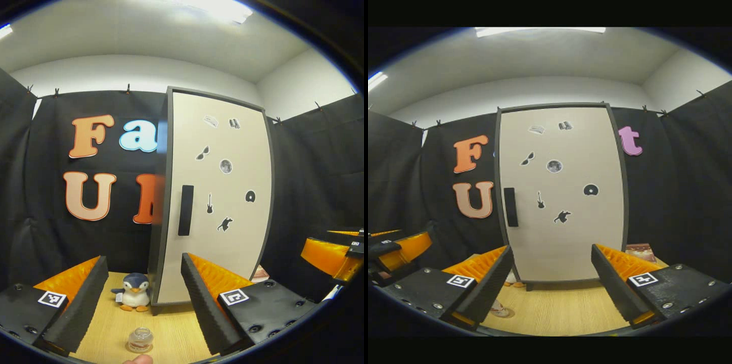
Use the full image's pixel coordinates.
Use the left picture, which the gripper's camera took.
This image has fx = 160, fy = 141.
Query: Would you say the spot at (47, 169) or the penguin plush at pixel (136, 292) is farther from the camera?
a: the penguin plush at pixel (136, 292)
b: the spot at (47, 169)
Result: b: the spot at (47, 169)
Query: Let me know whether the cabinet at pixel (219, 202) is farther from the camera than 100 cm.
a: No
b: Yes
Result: a: No
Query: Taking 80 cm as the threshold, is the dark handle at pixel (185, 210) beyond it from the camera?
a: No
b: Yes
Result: a: No
